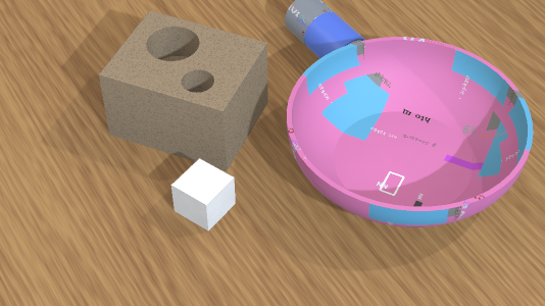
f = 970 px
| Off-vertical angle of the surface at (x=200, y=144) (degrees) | 0 |
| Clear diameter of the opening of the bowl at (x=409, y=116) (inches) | 4.7 |
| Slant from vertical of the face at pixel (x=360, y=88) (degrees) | 47 |
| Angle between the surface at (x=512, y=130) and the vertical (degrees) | 26 |
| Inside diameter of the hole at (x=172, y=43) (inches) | 1.1 |
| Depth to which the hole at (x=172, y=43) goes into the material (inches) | 0.8 |
